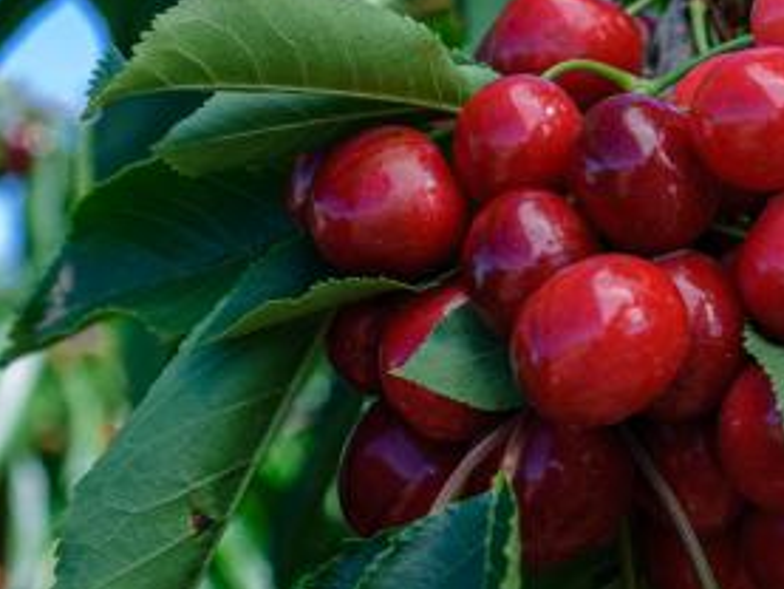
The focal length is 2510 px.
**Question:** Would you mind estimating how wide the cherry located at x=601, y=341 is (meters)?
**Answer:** My estimate is 0.025 m.

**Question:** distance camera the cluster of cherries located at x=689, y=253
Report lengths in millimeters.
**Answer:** Its depth is about 365 mm.

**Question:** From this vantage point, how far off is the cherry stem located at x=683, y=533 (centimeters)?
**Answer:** The cherry stem located at x=683, y=533 sits about 35.5 cm away.

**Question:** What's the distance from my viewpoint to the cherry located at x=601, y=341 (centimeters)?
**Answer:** I'd say 33.7 cm.

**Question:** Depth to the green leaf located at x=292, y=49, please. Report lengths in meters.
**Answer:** Its depth is about 0.372 m.

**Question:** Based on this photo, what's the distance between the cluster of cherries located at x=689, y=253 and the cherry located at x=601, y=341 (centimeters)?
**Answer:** I'd say 3.2 cm.

